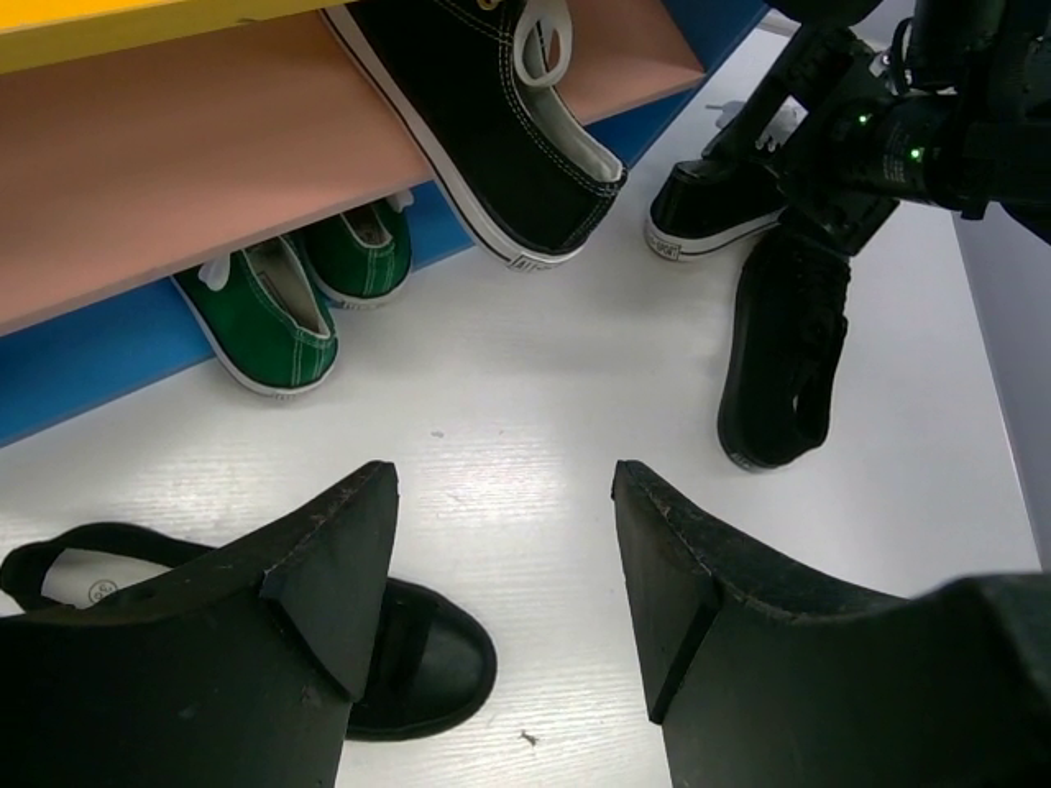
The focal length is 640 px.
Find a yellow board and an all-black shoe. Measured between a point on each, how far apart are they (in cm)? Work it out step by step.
Yellow board: pixel (41, 32), depth ≈ 14.7 cm
All-black shoe: pixel (790, 324), depth ≈ 50.6 cm
Offset in the image plane ≈ 32.0 cm
Depth offset = 50.6 - 14.7 = 35.9 cm
Straight-line distance = √(offset in the image plane² + depth offset²) = √(32.0² + 35.9²) = 48.1 cm
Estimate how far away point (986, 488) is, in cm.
60.9
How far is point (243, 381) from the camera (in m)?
0.374
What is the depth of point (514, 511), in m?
0.442
